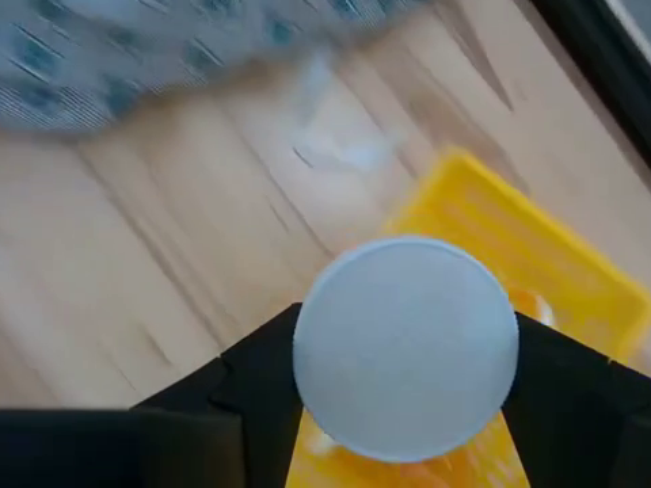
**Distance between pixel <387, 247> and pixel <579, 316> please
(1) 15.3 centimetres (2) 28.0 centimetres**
(1) 15.3 centimetres

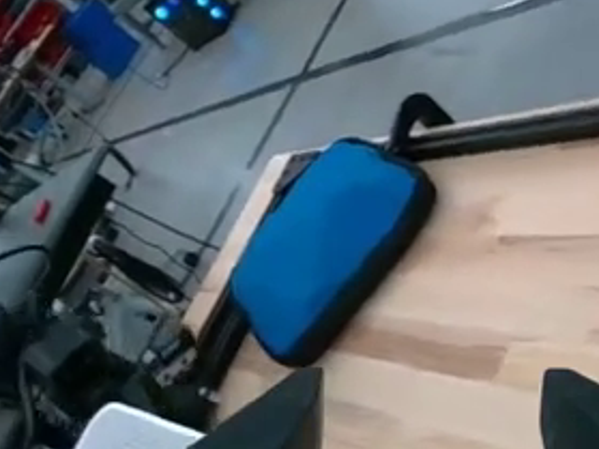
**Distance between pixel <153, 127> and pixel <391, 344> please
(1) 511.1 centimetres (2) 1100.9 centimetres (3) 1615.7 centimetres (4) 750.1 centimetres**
(1) 511.1 centimetres

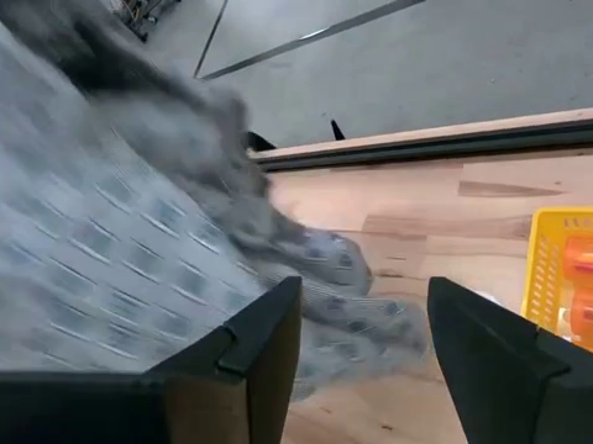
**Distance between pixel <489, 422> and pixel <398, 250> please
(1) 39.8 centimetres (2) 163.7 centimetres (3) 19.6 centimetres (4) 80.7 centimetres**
(1) 39.8 centimetres

